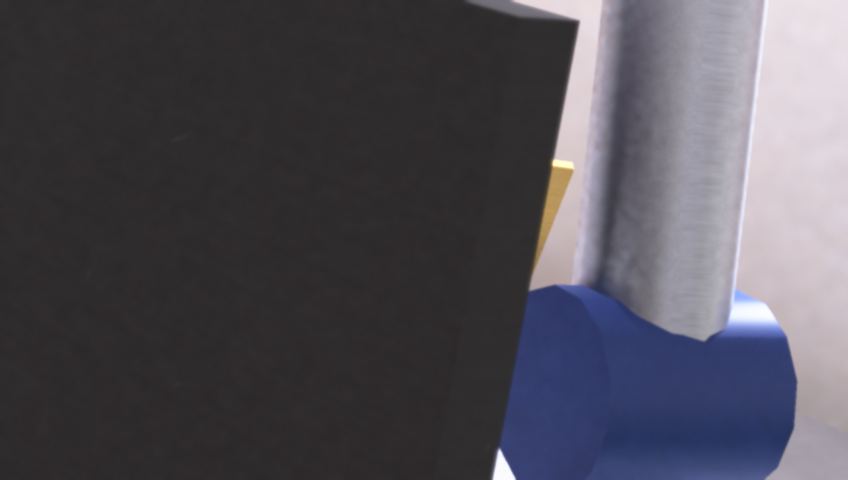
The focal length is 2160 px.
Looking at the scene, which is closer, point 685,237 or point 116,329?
point 116,329

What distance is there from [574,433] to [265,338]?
0.307 metres

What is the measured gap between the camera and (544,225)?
1494 millimetres

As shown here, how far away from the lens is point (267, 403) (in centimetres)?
54.4

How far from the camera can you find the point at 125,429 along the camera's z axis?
589 mm

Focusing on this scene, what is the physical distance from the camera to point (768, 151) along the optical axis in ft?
5.648

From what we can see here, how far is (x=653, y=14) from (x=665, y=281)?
10.3 cm

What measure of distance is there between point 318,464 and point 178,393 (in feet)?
0.191

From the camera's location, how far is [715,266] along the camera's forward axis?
0.841 meters

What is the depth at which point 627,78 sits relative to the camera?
2.738 feet

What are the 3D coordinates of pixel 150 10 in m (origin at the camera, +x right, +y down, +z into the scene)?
(-0.073, -0.061, 0.576)

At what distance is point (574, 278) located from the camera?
2.837 feet

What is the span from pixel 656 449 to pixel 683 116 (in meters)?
0.129

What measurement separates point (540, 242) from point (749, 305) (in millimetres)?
635

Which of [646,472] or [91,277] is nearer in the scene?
[91,277]

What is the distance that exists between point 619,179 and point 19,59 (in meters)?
0.290

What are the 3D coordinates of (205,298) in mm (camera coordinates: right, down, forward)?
(-57, 15, 562)

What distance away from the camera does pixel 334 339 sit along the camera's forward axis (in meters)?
0.525

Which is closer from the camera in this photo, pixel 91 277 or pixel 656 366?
pixel 91 277

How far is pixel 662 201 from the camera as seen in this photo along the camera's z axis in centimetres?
83.2

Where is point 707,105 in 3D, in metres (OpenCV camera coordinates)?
(0.109, -0.052, 0.829)
